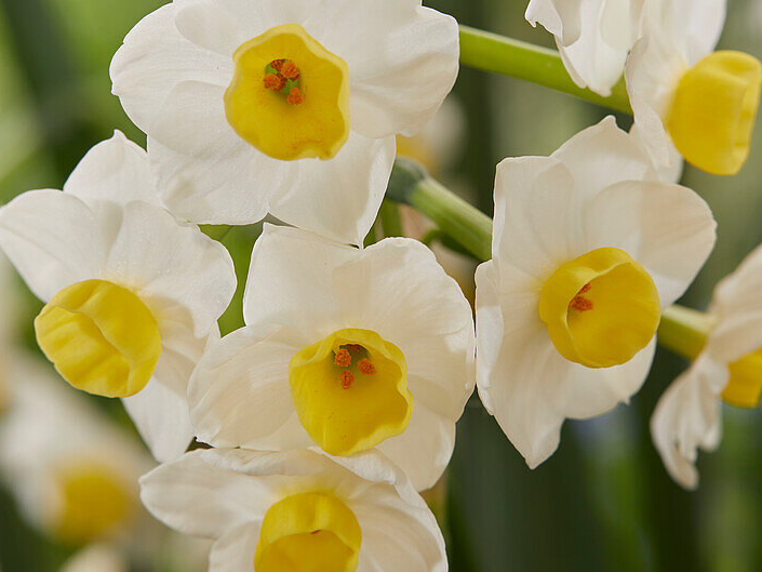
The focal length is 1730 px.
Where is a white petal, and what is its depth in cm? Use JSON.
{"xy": [51, 240], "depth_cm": 20.7}
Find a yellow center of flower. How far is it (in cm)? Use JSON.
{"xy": [290, 96], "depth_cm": 18.7}
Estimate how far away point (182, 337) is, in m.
0.204
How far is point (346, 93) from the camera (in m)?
0.187
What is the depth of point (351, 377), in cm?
18.9
